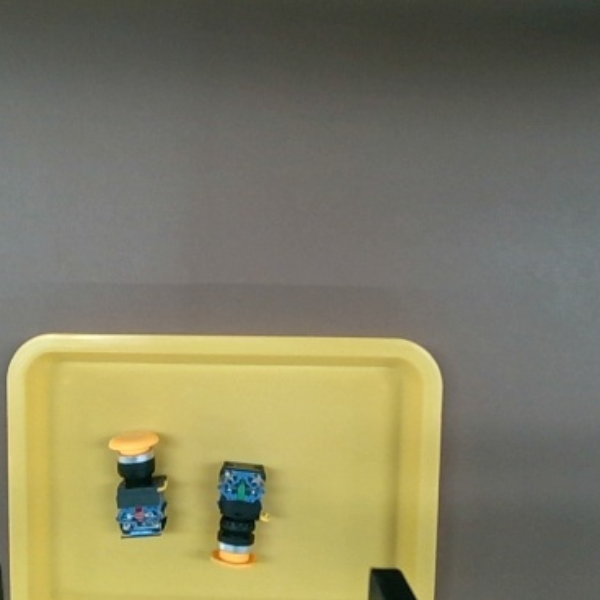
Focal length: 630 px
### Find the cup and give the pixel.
Cup not visible.

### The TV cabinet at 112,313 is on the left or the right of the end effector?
Not in view.

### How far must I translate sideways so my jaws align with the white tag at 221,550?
Not in this picture.

